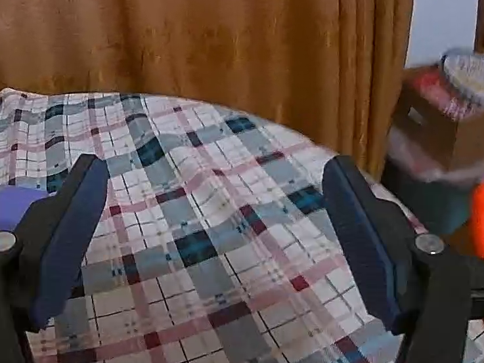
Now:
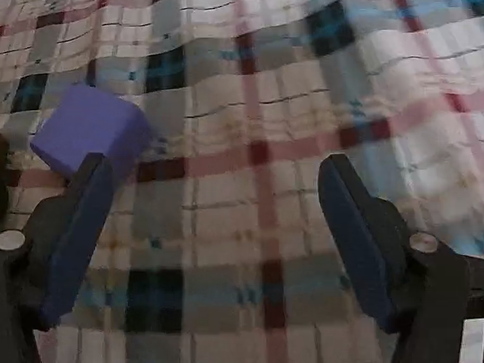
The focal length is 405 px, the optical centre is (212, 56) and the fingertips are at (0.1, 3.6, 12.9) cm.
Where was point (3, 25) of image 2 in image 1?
out of view
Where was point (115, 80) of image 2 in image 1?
[28, 188]
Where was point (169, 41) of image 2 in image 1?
[58, 167]
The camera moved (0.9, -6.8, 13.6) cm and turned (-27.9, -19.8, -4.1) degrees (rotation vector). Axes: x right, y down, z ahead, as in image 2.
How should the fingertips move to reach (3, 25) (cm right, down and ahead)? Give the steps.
Match in image 1: out of view, so can't triangulate
Depth ≈ 24.7 cm
Right of the camera ≈ -14.1 cm
Down from the camera ≈ -2.1 cm
Offset = (right, down, depth) - fingertips = (-14.1, -2.1, 24.7) - (0.1, 3.6, 12.9) = (-14.2, -5.7, 11.8) cm
Between the fingers? no
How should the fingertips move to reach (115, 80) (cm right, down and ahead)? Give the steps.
Match in image 1: (28, 188)
Lens distortion: too large to triangulate
Depth ≈ 19.4 cm
Right of the camera ≈ -4.8 cm
Down from the camera ≈ 1.2 cm
Offset = (right, down, depth) - fingertips = (-4.8, 1.2, 19.4) - (0.1, 3.6, 12.9) = (-4.9, -2.4, 6.5) cm
Between the fingers? no
